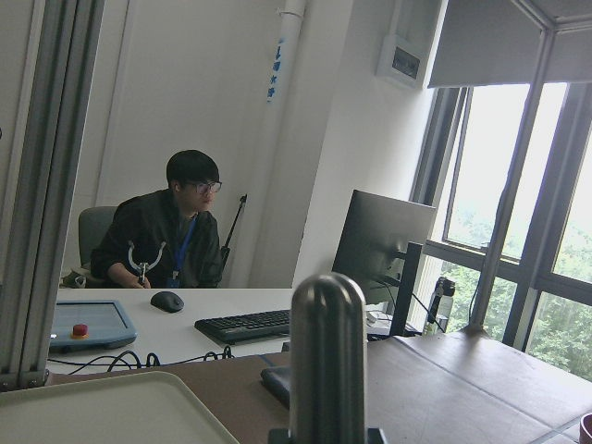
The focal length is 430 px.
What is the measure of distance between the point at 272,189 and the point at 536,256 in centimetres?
165.6

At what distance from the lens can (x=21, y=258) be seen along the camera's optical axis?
53.9 centimetres

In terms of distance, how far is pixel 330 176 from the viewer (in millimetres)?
2596

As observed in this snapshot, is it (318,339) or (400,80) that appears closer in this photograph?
(318,339)

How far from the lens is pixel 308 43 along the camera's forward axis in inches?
102.87

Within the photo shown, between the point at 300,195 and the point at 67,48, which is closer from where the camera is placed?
the point at 67,48

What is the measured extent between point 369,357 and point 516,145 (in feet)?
2.612

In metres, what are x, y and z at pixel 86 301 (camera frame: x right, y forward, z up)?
(-0.532, 1.090, -0.194)

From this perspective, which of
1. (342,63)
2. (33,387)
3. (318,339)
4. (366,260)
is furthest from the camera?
(342,63)

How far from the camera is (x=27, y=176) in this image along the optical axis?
0.526 metres

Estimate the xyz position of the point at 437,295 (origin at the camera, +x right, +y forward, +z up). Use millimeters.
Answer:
(450, 1367, -226)

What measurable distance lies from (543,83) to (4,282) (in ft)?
4.538

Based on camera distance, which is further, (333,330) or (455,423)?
(455,423)

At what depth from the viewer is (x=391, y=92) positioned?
9.152 feet

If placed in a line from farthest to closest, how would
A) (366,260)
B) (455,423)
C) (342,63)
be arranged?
(342,63), (366,260), (455,423)

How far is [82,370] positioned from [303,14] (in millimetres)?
2460

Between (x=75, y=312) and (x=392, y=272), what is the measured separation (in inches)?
34.74

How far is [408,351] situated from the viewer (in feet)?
3.361

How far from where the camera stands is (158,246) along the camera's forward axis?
1683mm

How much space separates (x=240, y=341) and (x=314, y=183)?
4.959 feet

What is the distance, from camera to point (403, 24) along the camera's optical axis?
2688 millimetres

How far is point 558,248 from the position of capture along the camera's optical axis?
2564 millimetres

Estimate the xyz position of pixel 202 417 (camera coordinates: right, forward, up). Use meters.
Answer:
(-0.128, 0.583, -0.262)
